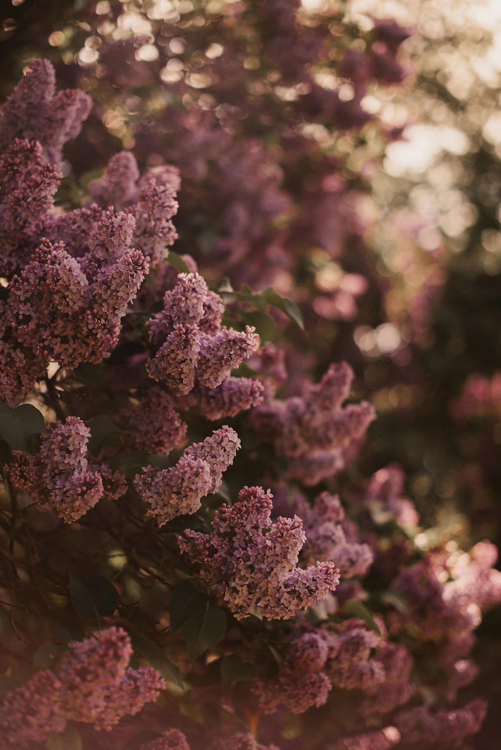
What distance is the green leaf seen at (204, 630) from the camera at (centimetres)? 92.8
